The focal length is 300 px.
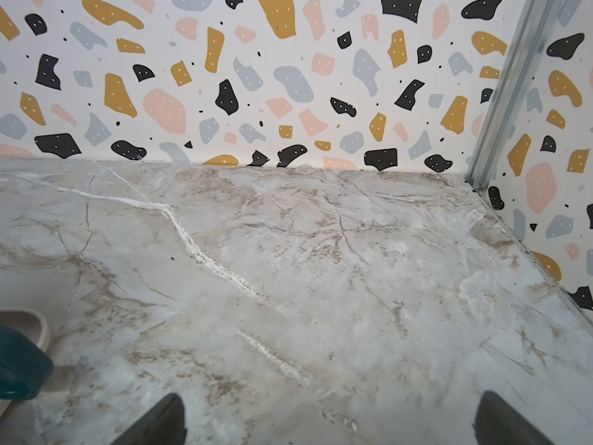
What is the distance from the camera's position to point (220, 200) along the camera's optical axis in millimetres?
387

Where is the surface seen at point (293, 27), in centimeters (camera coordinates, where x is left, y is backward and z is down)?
(0.0, -40.9, -23.8)

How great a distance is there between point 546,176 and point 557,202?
0.121 feet

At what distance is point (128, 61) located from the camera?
442 millimetres

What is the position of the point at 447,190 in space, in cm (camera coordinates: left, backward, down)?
(-22.2, -41.6, -4.4)

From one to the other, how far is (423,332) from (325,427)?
0.106m

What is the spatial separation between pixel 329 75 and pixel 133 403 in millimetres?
413

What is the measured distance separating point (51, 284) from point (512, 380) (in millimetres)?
375

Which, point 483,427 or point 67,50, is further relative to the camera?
point 67,50

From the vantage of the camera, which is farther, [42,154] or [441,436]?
[42,154]

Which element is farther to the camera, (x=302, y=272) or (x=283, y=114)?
(x=283, y=114)

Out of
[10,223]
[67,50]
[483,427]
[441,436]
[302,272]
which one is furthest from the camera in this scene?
[67,50]

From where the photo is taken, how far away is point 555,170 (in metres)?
0.345

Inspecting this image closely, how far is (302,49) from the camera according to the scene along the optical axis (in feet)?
1.380

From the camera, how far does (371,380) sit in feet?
0.659

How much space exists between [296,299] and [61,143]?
46.1cm

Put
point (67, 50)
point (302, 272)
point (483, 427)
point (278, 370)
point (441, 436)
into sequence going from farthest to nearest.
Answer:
point (67, 50)
point (302, 272)
point (278, 370)
point (441, 436)
point (483, 427)

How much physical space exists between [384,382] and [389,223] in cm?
19.1

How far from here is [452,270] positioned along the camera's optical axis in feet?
0.937

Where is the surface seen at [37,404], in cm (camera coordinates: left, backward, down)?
(15.7, -20.0, 10.5)

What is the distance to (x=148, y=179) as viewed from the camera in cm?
42.9

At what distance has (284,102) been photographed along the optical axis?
18.00 inches

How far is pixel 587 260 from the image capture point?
0.973 ft
